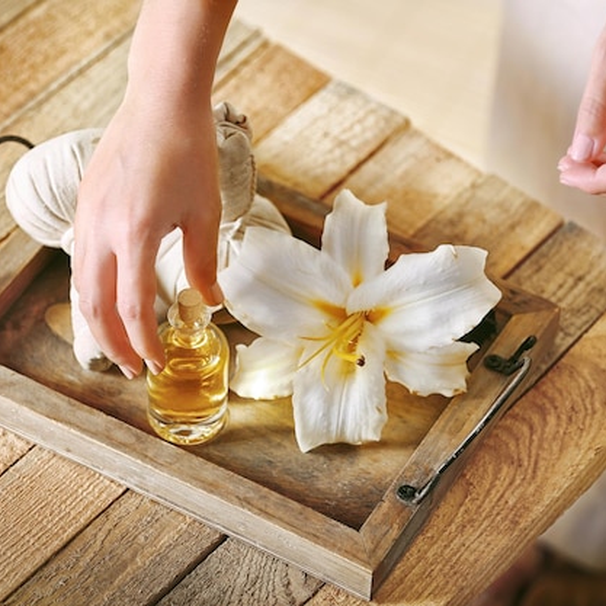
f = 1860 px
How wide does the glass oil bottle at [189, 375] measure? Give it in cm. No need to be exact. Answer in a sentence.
Width-wise, the glass oil bottle at [189, 375] comes in at 4cm.

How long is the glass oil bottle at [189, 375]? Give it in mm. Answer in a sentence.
Based on the photo, the length of the glass oil bottle at [189, 375] is estimated at 86mm.

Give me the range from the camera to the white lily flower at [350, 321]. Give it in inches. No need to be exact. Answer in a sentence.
Relative to the camera, the white lily flower at [350, 321] sits at a depth of 41in.

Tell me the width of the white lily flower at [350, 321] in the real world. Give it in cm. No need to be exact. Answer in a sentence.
The real width of the white lily flower at [350, 321] is roughly 15cm.

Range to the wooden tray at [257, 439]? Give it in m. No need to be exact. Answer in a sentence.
Along the camera's viewing axis, the wooden tray at [257, 439] is 1.06m out.

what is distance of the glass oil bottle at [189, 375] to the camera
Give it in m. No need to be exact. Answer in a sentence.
From the lens, the glass oil bottle at [189, 375] is about 1.03m away.

